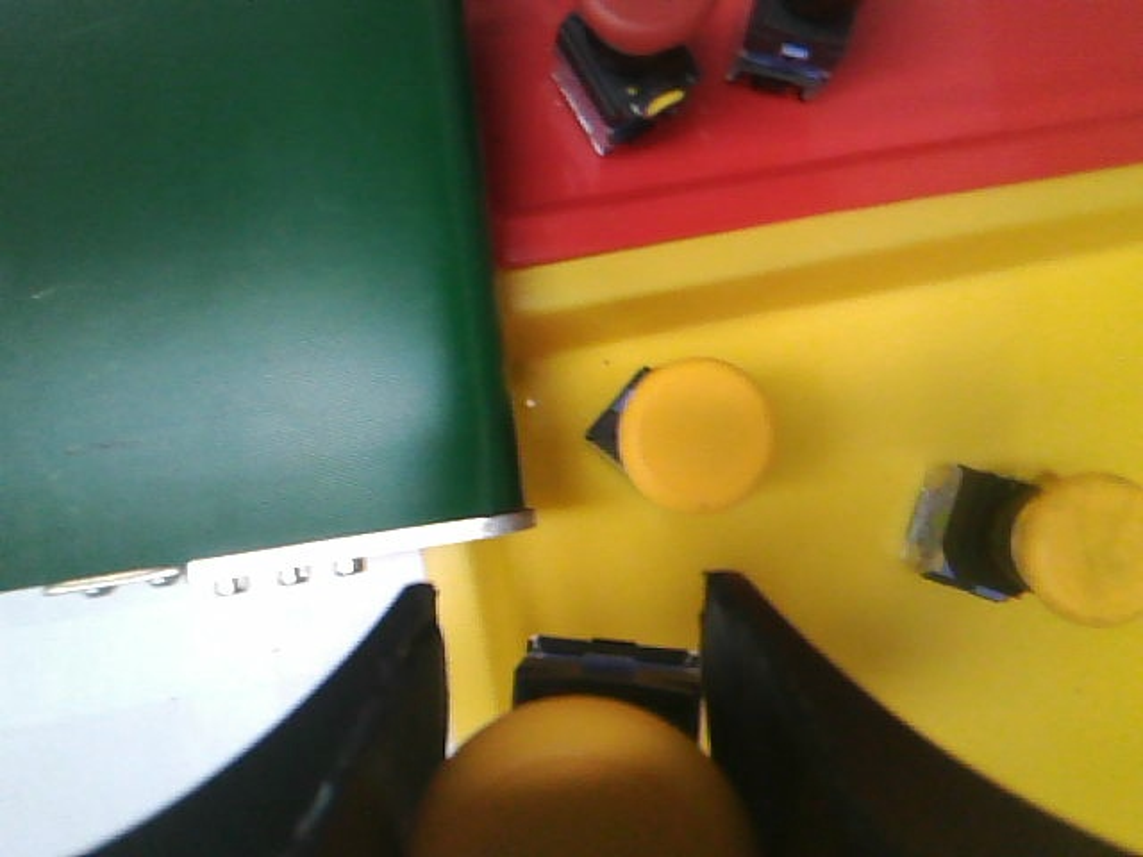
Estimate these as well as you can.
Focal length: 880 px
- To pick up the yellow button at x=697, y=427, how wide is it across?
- Approx. 3.6cm.
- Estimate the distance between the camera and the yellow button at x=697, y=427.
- Approx. 20.7cm.
